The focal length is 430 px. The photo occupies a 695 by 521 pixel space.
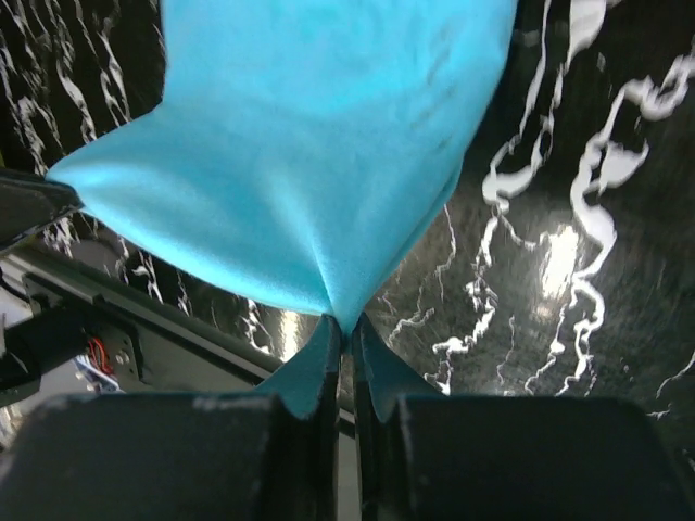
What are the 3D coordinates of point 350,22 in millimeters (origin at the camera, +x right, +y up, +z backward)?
(-1, 117, -204)

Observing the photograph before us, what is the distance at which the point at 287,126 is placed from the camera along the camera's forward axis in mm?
222

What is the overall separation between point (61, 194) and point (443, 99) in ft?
0.678

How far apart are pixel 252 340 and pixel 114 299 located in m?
0.189

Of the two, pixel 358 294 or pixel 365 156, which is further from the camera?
pixel 365 156

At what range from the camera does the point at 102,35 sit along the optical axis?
302mm

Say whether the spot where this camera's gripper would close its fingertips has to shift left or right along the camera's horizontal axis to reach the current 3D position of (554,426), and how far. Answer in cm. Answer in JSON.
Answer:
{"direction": "right", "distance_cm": 1.7}

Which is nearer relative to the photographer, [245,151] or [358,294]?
[358,294]

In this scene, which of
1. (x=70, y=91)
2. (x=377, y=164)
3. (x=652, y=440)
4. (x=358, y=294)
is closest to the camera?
(x=652, y=440)

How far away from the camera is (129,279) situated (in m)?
0.411

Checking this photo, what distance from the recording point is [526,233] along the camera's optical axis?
212 mm

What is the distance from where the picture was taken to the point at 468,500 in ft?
0.098

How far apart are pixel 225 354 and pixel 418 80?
11.42 inches

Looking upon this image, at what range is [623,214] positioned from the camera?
0.188 metres

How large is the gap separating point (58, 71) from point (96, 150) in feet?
0.601

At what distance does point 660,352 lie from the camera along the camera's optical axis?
202mm

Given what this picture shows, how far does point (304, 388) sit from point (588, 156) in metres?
0.170

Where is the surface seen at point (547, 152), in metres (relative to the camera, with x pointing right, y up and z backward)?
(0.090, 0.052, -0.193)

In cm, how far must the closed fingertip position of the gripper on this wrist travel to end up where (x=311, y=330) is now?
17.1

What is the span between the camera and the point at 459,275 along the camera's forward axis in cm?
23.8

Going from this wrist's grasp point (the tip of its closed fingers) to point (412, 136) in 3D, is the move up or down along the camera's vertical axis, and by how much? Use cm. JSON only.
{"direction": "up", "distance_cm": 7.8}

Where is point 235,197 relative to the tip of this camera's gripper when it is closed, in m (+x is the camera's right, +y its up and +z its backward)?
(-0.053, 0.051, -0.048)

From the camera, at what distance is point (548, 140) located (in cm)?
19.1

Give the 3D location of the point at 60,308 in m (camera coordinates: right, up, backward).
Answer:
(-0.325, -0.049, -0.468)

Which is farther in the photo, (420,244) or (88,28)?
(88,28)

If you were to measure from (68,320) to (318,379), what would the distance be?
47.9cm

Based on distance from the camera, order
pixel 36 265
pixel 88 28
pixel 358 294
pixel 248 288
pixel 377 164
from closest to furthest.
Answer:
pixel 358 294 → pixel 248 288 → pixel 377 164 → pixel 88 28 → pixel 36 265
